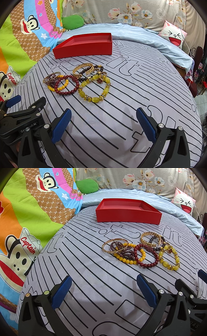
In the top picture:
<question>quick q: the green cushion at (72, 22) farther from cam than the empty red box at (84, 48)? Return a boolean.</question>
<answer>True</answer>
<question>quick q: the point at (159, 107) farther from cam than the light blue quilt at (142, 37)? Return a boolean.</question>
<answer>False</answer>
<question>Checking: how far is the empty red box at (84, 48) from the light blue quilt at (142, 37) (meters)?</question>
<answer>0.433 m.</answer>
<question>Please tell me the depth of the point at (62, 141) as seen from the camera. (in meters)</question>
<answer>0.095 m.</answer>
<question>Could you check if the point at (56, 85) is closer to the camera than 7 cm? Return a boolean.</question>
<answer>False</answer>
